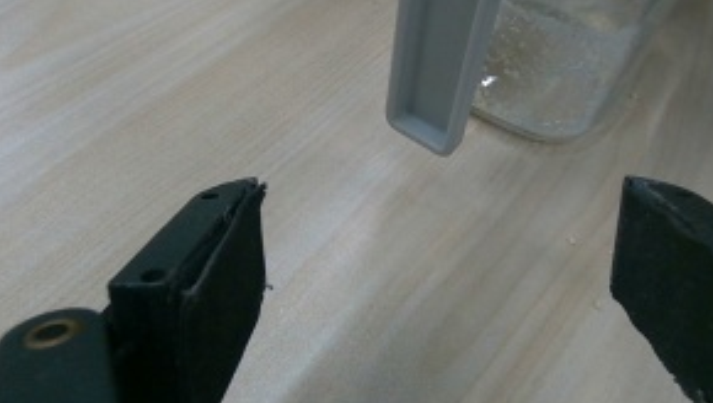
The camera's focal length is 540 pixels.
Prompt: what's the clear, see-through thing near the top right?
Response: a clear container

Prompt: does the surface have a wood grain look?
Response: yes, it does

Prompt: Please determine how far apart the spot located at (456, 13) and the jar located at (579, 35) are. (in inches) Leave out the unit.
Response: 2.0

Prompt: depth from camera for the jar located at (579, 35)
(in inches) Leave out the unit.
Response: 5.6

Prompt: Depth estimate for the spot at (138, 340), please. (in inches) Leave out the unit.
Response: 2.7

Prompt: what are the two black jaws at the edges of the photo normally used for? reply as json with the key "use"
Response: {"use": "gripping and picking up objects"}

